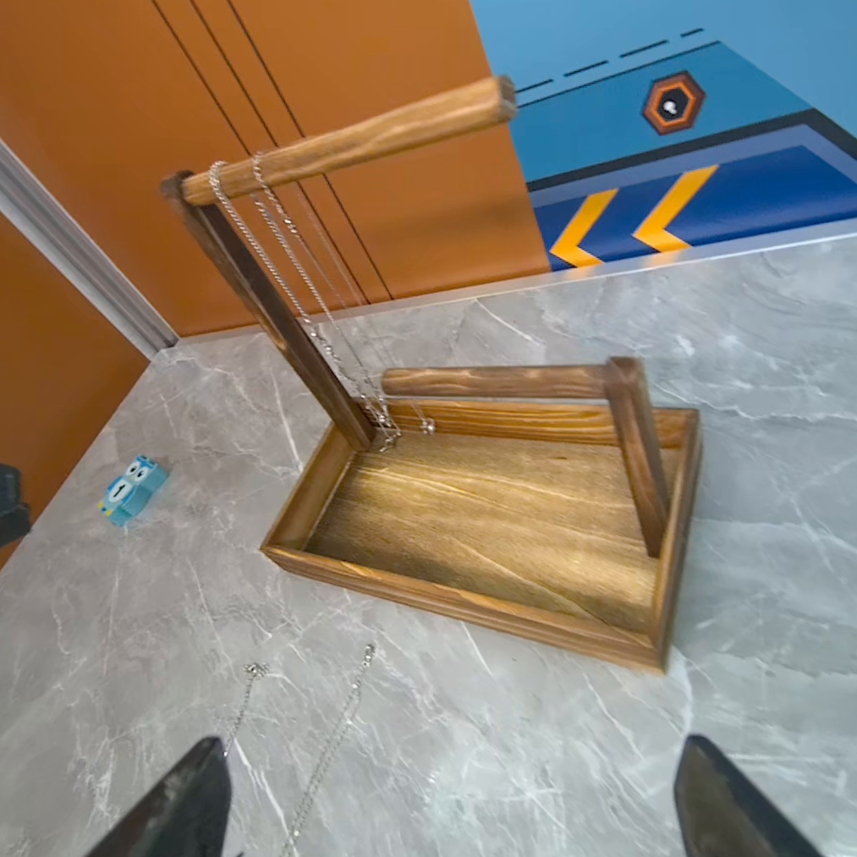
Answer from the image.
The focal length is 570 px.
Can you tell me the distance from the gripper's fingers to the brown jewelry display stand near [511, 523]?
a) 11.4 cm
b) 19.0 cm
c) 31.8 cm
c
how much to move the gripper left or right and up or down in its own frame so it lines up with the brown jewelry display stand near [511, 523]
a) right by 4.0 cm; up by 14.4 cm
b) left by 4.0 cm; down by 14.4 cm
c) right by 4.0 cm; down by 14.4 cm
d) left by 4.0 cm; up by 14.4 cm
c
